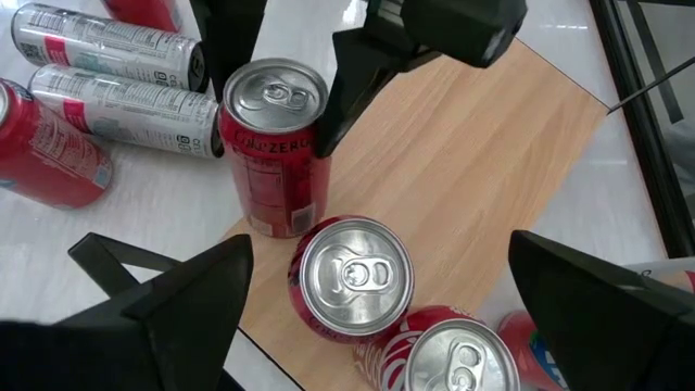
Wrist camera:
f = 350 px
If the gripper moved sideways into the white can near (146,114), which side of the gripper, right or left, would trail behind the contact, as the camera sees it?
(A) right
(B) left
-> (A)
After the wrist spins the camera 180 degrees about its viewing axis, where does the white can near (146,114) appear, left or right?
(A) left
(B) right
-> (B)
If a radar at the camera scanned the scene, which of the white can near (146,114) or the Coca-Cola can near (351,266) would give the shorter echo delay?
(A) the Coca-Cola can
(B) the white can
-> (A)
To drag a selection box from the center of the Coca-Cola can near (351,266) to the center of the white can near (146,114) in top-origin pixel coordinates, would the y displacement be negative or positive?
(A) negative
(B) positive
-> (A)
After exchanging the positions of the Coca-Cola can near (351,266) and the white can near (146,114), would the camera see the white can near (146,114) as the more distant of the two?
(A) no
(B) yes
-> (A)
